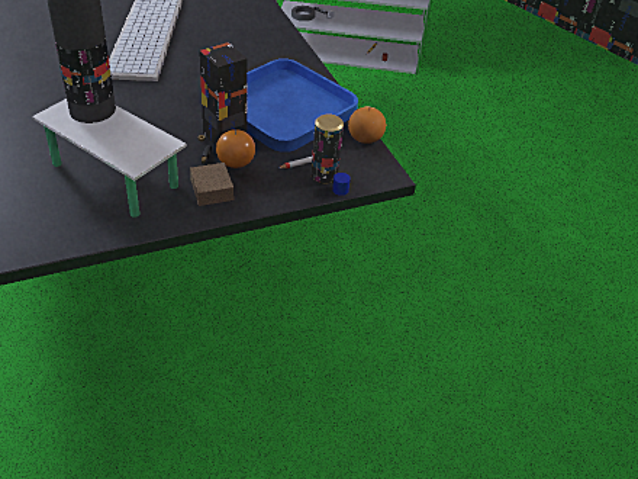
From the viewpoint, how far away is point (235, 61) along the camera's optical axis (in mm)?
1249

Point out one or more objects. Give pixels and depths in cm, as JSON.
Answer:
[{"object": "can", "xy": [326, 148], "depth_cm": 125.8}, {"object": "tray", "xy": [292, 103], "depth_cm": 150.6}, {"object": "keyboard", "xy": [145, 38], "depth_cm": 164.5}, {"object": "box", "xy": [212, 183], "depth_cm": 125.0}]

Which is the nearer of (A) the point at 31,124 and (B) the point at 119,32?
(A) the point at 31,124

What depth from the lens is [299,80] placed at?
1577 mm

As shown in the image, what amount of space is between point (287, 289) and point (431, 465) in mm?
652

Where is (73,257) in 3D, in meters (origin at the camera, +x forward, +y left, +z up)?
(1.139, 0.422, -0.031)

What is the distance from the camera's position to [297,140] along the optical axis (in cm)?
137.9

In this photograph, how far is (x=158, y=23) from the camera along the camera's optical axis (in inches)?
67.15

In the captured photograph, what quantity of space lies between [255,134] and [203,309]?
2.608 ft

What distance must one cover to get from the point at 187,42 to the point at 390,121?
128.6cm

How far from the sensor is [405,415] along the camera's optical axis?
1852 mm

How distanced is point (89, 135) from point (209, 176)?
23.4 cm

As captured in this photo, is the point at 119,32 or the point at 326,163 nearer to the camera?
the point at 326,163

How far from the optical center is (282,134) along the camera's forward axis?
4.668ft

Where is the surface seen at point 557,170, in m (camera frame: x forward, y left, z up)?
(2.640, -0.903, 0.268)

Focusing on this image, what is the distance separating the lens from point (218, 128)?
1336 millimetres

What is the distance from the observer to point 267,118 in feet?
4.791
